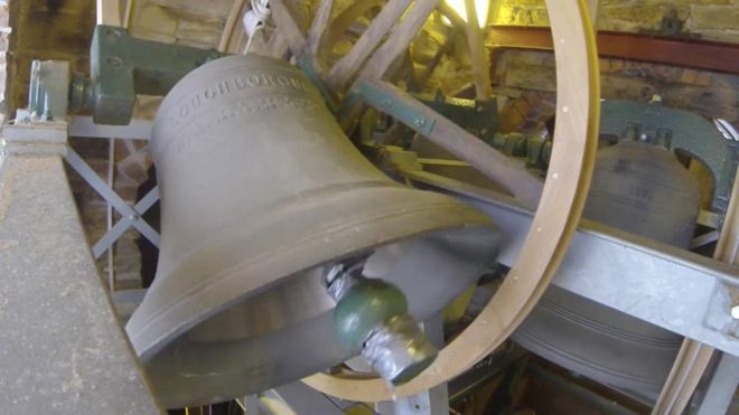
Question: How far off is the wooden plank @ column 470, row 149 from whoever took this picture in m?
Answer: 2.33 meters

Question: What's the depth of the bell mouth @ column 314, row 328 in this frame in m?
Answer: 2.19 meters

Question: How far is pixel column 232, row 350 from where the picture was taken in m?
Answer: 2.12 meters

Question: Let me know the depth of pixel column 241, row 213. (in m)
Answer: 1.85 meters

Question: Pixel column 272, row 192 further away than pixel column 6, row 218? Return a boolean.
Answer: true

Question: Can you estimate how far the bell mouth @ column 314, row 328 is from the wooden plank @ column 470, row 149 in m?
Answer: 0.61 meters

